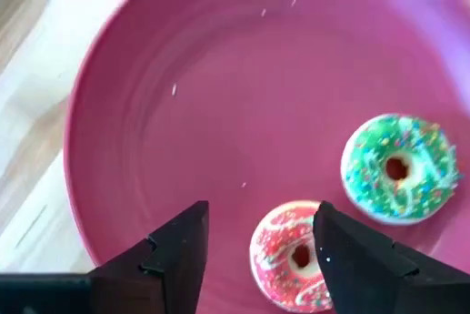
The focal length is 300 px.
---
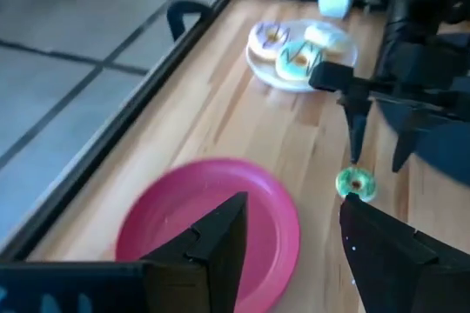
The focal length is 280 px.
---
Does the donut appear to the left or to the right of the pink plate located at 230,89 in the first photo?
Right.
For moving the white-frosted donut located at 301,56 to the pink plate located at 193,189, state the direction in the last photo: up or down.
Down.
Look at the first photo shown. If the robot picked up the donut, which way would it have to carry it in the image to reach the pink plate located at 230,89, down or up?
Up.
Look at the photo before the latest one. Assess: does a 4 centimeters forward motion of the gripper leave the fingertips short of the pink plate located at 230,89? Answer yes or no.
Yes.
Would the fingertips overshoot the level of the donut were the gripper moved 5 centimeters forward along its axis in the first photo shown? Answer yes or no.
Yes.
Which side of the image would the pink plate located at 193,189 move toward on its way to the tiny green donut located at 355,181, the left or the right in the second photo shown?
Right.
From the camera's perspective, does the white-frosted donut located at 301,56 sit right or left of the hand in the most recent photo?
Right.
